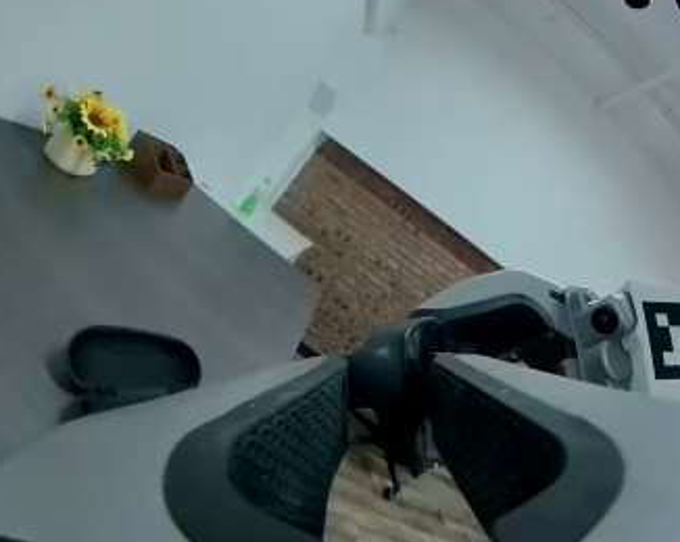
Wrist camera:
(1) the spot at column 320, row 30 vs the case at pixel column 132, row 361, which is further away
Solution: The spot at column 320, row 30.
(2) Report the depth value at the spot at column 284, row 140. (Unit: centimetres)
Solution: Roughly 188.3 centimetres.
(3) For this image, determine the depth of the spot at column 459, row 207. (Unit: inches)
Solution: Roughly 78.2 inches.
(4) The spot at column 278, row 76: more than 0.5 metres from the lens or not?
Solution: Yes.
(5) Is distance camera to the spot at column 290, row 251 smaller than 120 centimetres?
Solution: No.
